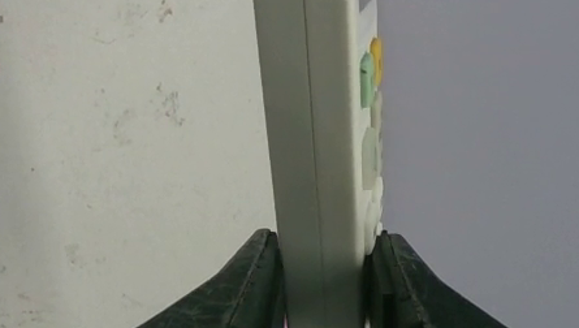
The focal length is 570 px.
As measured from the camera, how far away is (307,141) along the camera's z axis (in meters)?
0.115

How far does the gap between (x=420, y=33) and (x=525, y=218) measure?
0.876ft

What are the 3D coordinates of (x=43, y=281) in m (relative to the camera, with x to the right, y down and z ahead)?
(-0.141, 0.068, 0.339)

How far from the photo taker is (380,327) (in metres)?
0.108

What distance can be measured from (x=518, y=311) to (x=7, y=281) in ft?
1.962

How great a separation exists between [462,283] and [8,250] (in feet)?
1.887

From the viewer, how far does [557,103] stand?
63.7cm

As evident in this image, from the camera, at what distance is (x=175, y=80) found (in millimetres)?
427

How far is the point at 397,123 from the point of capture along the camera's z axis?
748mm

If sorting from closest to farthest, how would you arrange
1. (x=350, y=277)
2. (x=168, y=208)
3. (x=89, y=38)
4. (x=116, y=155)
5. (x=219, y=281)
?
(x=219, y=281), (x=350, y=277), (x=89, y=38), (x=116, y=155), (x=168, y=208)

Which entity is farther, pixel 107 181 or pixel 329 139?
pixel 107 181

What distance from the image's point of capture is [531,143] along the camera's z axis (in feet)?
2.164

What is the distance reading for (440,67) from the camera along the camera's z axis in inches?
27.81

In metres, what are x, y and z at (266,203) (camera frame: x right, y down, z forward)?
(-0.021, 0.039, 0.553)

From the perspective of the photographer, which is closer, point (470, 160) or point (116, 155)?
point (116, 155)

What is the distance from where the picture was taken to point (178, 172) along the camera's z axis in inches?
17.20

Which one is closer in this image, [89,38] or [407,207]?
[89,38]

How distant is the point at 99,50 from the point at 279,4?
28.7 cm

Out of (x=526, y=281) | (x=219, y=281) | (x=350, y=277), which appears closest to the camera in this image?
(x=219, y=281)

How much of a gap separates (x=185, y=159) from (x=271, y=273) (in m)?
0.340

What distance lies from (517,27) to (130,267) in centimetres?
51.1

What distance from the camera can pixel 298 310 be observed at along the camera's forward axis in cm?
13.2

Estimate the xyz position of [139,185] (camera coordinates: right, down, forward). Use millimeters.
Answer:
(-103, 15, 403)
